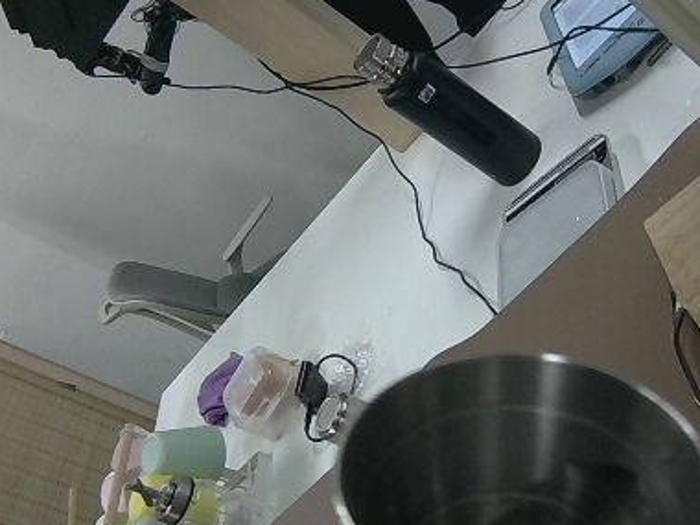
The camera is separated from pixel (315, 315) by 4.2 ft.
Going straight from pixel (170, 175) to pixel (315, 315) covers 5.4 ft.
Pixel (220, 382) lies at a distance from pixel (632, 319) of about 3.1 ft.
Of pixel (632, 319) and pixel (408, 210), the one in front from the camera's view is pixel (632, 319).
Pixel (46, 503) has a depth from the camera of 6.7 ft.
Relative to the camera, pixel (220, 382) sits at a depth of 4.5 ft.
